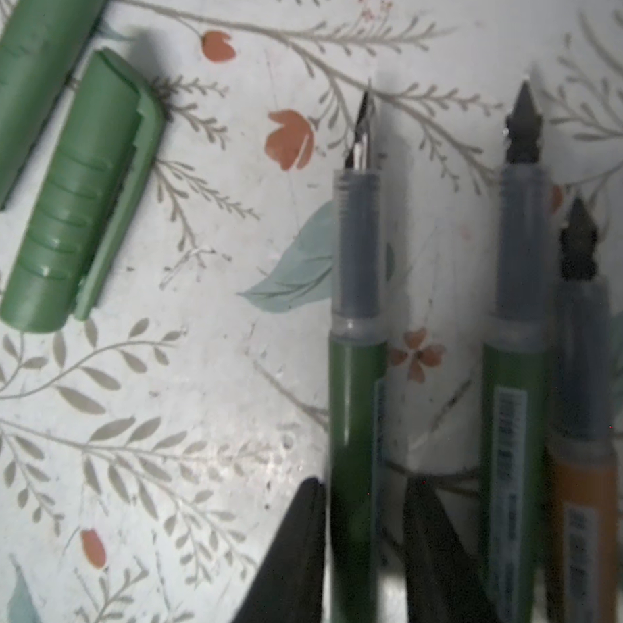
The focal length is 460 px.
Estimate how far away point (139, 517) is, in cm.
10.9
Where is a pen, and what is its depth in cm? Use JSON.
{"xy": [357, 341], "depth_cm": 8.7}
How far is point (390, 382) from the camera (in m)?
0.096
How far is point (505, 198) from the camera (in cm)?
8.2
